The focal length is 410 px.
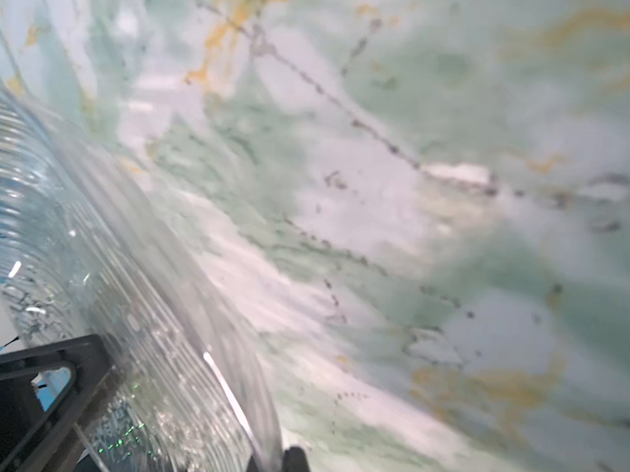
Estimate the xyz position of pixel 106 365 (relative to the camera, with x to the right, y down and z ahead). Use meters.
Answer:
(-0.083, 0.049, 0.152)

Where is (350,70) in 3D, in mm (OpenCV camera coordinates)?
(5, -25, 67)

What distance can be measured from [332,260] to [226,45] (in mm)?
48

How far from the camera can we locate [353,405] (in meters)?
0.114

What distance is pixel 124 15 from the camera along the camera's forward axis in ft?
0.323

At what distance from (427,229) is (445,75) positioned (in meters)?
0.024

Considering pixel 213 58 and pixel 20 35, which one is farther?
pixel 20 35

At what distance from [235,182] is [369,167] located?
1.56 inches

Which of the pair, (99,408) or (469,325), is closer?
(469,325)

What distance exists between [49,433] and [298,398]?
10.0 cm

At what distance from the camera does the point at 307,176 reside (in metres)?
0.084

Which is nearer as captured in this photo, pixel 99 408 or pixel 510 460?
pixel 510 460

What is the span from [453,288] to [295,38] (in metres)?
0.050

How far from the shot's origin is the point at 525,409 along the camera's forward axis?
0.077 meters

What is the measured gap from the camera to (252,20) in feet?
0.245

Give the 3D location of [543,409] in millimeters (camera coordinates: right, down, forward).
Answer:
(39, 28, 75)

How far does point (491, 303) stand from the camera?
7.2cm

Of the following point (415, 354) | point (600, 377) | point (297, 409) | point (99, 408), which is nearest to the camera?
point (600, 377)

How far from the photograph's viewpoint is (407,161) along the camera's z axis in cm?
6.9

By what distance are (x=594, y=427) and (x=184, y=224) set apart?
0.110 metres

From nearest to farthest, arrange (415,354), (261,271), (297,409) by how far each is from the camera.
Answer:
(415,354) < (261,271) < (297,409)

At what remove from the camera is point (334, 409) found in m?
0.121

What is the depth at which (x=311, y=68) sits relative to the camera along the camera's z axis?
0.072 m
